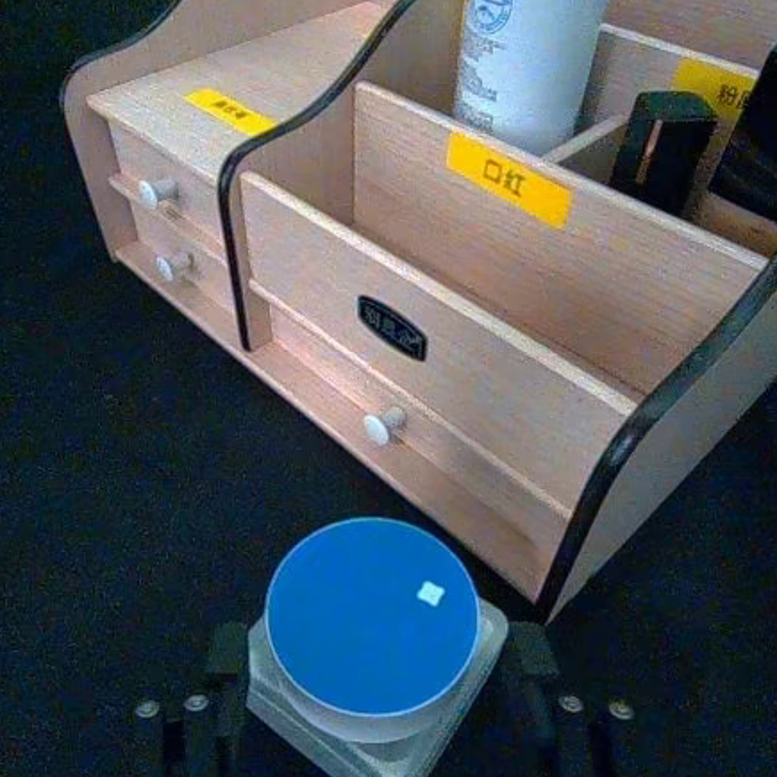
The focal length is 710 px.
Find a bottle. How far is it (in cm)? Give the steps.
Position in the image: (526, 43)
Edges: (459, 58), (588, 77)
Apparent size = √((588 - 459)² + (77 - 58)²) = 130 px
Real size ≈ 4.3 cm
Distance from the camera = focal length × real size / apparent size = 710 × 4.3 / 130 = 23.5 cm
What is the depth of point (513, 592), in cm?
24.0
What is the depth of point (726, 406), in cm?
23.1
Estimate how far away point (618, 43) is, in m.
0.240
